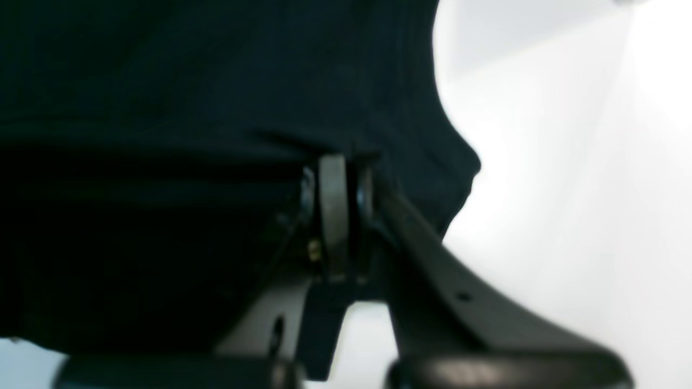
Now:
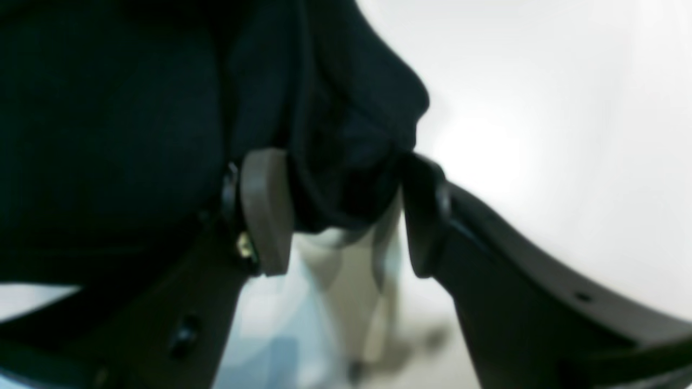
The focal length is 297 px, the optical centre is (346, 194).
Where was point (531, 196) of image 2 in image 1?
[523, 225]
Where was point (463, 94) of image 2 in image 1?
[491, 159]
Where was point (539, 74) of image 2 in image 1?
[534, 152]
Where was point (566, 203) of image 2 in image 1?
[542, 232]
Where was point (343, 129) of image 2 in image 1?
[424, 174]
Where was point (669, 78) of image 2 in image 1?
[605, 163]
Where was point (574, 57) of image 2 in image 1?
[555, 144]
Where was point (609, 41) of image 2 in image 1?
[575, 137]
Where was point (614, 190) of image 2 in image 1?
[569, 227]
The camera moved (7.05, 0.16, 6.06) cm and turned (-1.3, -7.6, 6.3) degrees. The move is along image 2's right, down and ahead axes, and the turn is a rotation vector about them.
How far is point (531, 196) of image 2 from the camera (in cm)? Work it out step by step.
In image 1: (523, 225)
Lens distortion: small
With the camera's turn undone = (523, 225) rotated by (1.3, 7.6, -6.3) degrees = (583, 197)
Disparity in x = 583 - 531 = 52 px
Pixels from centre = 583 - 346 = 237 px
Depth = (focal length * move right - pixels from centre * move ahead) / disparity = (297 * 7.05 - 237 * 6.06) / 52 = (2093.85 - 1436.22) / 52 = 657.63 / 52 = 12.6 cm
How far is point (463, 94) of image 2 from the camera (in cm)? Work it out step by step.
In image 1: (491, 159)
Lens distortion: small
With the camera's turn undone = (491, 159) rotated by (1.3, 7.6, -6.3) degrees = (538, 130)
Disparity in x = 538 - 463 = 75 px
Pixels from centre = 538 - 346 = 192 px
Depth = (focal length * move right - pixels from centre * move ahead) / disparity = (297 * 7.05 - 192 * 6.06) / 75 = (2093.85 - 1163.52) / 75 = 930.33 / 75 = 12.4 cm
